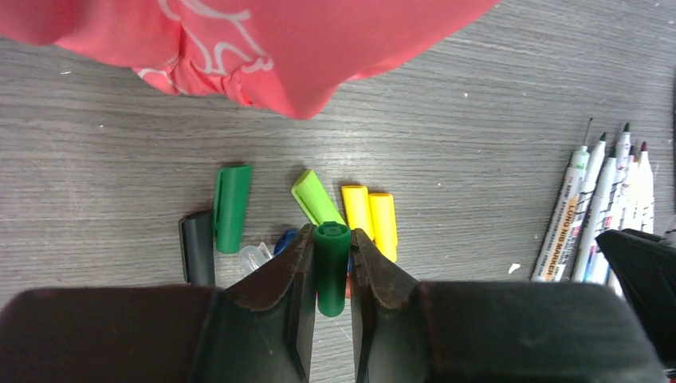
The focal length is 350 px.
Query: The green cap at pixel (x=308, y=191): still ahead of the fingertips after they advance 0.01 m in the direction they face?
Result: Yes.
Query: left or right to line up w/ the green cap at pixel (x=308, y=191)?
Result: Left.
